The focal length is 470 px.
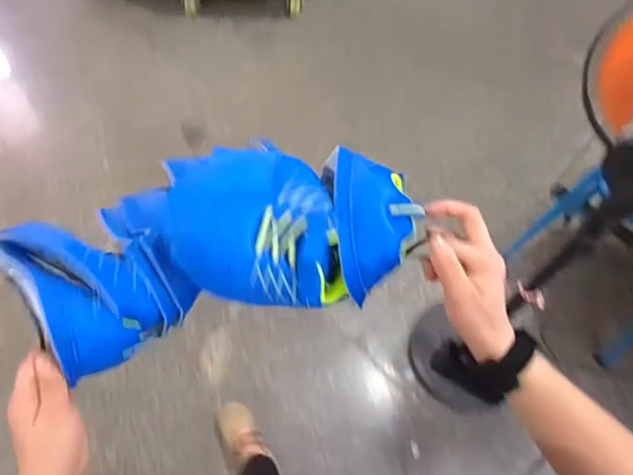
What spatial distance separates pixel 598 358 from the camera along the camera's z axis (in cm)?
140.9

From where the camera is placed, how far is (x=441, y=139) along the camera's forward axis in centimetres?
190.0

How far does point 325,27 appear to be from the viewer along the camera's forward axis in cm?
233.5

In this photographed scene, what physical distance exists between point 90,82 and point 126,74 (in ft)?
0.505

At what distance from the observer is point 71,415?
0.387 metres

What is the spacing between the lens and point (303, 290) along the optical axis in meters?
0.425

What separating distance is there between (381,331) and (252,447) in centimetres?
49.8

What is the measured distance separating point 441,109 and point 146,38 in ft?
4.694

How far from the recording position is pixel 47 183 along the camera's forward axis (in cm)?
170.1

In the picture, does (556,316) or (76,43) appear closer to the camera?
(556,316)

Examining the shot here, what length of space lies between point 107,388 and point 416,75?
1.877 metres

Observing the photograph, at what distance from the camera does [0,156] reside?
175.7 cm

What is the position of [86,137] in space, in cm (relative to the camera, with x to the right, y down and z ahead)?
(-90.0, -39.0, 179.3)

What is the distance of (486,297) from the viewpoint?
395 mm

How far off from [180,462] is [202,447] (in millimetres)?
70

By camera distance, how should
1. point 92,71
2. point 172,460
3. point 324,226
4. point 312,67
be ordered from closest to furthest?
point 324,226 → point 172,460 → point 92,71 → point 312,67

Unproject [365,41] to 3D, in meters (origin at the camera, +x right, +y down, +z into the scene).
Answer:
(0.247, -0.985, 2.341)

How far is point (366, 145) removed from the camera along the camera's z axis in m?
1.879

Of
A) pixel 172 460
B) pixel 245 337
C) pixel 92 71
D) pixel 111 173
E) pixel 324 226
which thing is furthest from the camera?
pixel 92 71

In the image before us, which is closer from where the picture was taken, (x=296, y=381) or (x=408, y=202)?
(x=408, y=202)

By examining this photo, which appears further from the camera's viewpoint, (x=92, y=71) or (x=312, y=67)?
(x=312, y=67)

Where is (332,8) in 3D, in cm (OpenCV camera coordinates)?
(8.3, -116.7, 236.6)

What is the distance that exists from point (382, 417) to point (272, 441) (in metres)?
0.316
